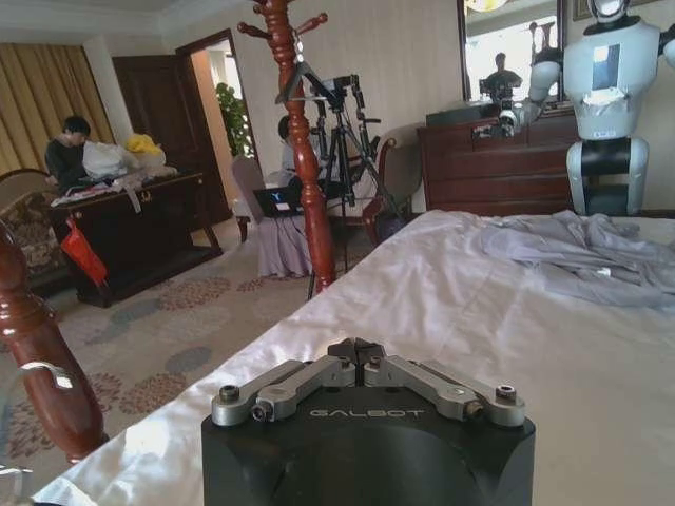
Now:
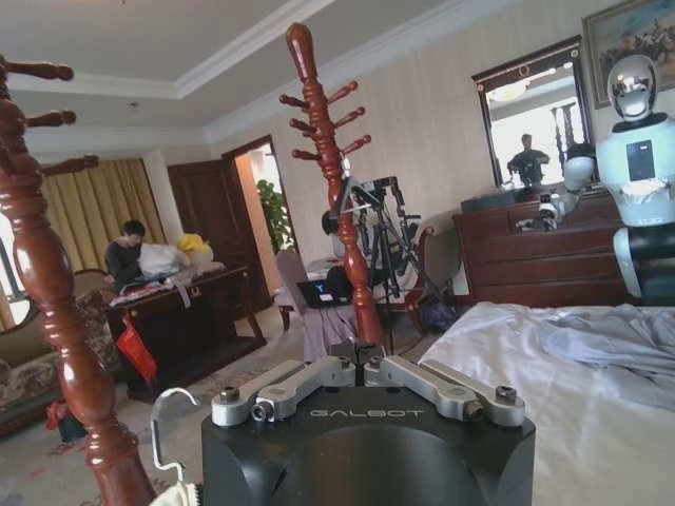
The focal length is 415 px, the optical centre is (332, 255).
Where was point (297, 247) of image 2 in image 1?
[258, 158]
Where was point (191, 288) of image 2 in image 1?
[141, 192]
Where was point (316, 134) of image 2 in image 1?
[267, 7]
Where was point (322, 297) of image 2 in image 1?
[278, 206]
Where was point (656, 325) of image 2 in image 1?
[591, 228]
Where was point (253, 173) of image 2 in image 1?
[212, 75]
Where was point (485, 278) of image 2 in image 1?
[443, 195]
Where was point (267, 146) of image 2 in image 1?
[226, 42]
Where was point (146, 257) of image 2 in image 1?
[89, 157]
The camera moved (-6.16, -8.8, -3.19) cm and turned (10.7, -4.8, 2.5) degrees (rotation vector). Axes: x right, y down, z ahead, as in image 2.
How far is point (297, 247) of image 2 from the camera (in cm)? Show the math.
In image 1: (258, 158)
Lens distortion: small
Corrected for the turn = (258, 158) rotated by (-10.7, 4.8, -2.5) degrees = (293, 240)
Parallax in y = 240 − 247 = -7 px, too small to triangulate
Depth ≈ 489.3 cm
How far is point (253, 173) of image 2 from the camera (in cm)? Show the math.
In image 1: (212, 75)
Lens distortion: small
Corrected for the turn = (212, 75) rotated by (-10.7, 4.8, -2.5) degrees = (249, 168)
Parallax in y = 168 − 173 = -5 px, too small to triangulate
Depth ≈ 537.0 cm
